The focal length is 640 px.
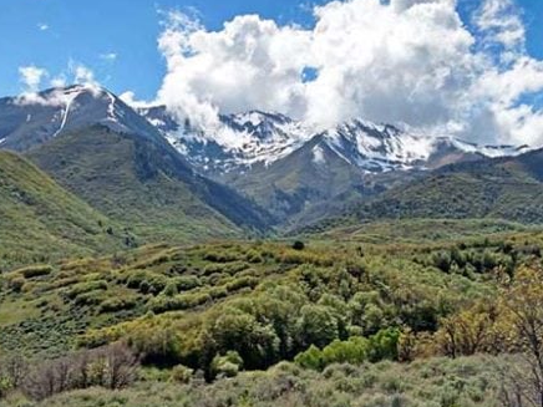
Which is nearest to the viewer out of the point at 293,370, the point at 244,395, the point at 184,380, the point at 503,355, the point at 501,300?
the point at 501,300

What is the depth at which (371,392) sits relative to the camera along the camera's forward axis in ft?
91.9

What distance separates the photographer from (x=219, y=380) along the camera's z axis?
150ft

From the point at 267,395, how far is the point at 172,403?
4.91 meters

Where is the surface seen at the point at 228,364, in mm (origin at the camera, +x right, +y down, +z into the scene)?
(-3777, 14303, 57957)

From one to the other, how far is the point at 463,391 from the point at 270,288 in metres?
54.0

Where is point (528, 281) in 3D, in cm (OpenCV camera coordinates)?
(653, 200, 1605)

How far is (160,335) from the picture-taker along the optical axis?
209 feet

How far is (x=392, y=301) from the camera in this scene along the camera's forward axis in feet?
259

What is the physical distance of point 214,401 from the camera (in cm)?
3300

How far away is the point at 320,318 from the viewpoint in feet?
225

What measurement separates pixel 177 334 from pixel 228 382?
23373 millimetres

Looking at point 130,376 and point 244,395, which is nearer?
point 244,395

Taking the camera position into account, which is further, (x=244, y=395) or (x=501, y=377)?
(x=244, y=395)

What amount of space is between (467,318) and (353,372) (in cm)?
2114

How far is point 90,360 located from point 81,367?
310cm

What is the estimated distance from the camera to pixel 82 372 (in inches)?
1874

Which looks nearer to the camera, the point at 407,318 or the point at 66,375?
the point at 66,375

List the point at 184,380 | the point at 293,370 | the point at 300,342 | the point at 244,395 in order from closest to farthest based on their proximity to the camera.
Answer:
the point at 244,395
the point at 293,370
the point at 184,380
the point at 300,342

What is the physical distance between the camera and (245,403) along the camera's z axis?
32.2 m

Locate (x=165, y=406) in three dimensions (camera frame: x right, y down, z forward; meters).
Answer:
(-5.33, 10.22, 33.02)

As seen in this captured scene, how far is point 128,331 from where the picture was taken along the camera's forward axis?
7115cm

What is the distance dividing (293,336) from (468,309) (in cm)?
1886
